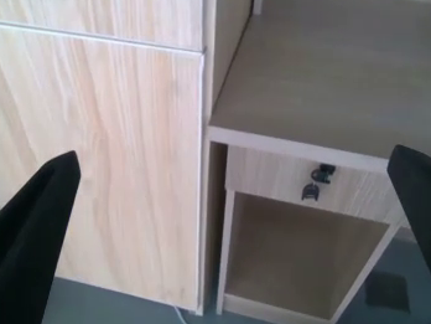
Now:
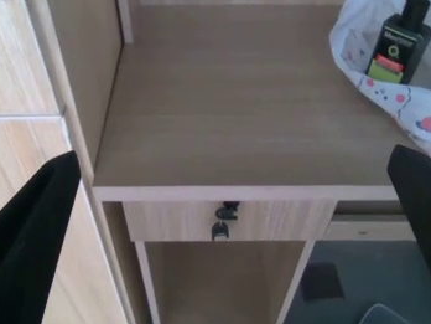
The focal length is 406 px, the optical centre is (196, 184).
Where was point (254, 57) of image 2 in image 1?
[374, 44]
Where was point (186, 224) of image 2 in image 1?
[280, 180]
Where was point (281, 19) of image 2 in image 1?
[408, 14]
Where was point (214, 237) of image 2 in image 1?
[303, 199]
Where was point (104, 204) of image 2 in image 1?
[212, 144]
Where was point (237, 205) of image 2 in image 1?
[333, 170]
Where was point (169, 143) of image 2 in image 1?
[280, 103]
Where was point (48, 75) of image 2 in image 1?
[202, 14]
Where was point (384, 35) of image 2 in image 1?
out of view
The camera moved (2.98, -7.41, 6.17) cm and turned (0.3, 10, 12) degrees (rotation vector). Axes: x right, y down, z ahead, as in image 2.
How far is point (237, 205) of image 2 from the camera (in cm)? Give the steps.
In image 1: (333, 170)
Lens distortion: small
With the camera's turn undone = (333, 170) rotated by (-0.3, -10, -12) degrees = (253, 153)
Disparity in y = 153 - 205 = -52 px
Pixels from centre = 153 - 184 = -31 px
Depth = (focal length × move down - pixels from centre × move ahead) / disparity = (406 × (-7.41) - (-31) × 6.17) / (-52) = (-3008.46 - (-191.27)) / (-52) = -2817.19 / (-52) = 54.2 cm
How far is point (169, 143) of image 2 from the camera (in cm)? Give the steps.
In image 1: (280, 103)
Lens distortion: small
With the camera's turn undone = (280, 103) rotated by (-0.3, -10, -12) degrees = (190, 98)
Disparity in y = 98 - 143 = -45 px
Pixels from centre = 98 - 184 = -86 px
Depth = (focal length × move down - pixels from centre × move ahead) / disparity = (406 × (-7.41) - (-86) × 6.17) / (-45) = (-3008.46 - (-530.62)) / (-45) = -2477.84 / (-45) = 55.1 cm
